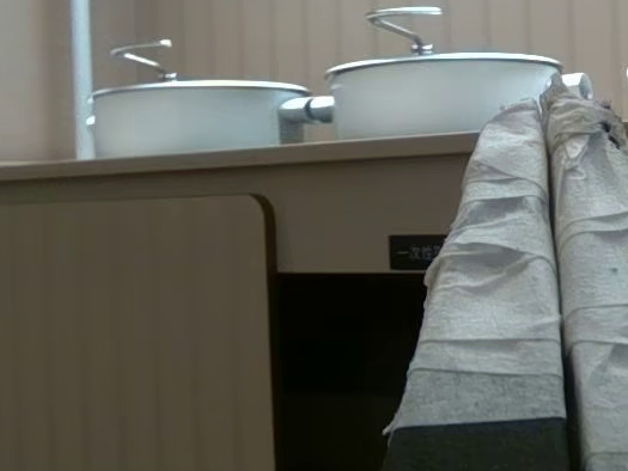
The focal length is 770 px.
Estimate depth: the white lidded pots at (441, 91).
A. 45 centimetres B. 196 centimetres C. 93 centimetres D. 409 centimetres

C

Can you tell if point (60, 322) is closer to the camera than point (268, 401)?
A. Yes B. No

B

Length of the straight line joining point (268, 401) and the white lidded pots at (441, 91)?
A. 79 centimetres B. 24 centimetres C. 43 centimetres

C

How far does point (84, 265) lie from the point of view of this shot?
A. 17 centimetres B. 38 centimetres C. 83 centimetres D. 8 centimetres

C

Compute the depth of point (79, 117) in camera coordinates.
A. 153 centimetres B. 40 centimetres C. 79 centimetres

A

I want to know how far point (138, 32) is from the camera.
A. 291 centimetres B. 97 centimetres C. 168 centimetres D. 504 centimetres

C

Distance of point (499, 73) from the lens?
A. 130 centimetres B. 92 centimetres

B

From the viewpoint of this shot, is point (184, 358) under 30 centimetres away?
A. Yes B. No

B

